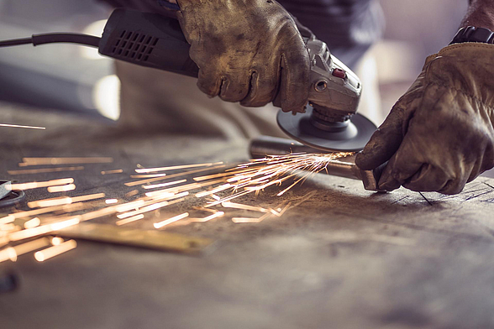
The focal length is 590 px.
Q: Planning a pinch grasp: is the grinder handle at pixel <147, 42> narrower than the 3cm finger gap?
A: Nope
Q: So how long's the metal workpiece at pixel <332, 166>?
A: Around 16.6cm
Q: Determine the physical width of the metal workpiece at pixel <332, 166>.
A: Around 2.7cm
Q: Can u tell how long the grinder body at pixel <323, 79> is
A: Around 34.4cm
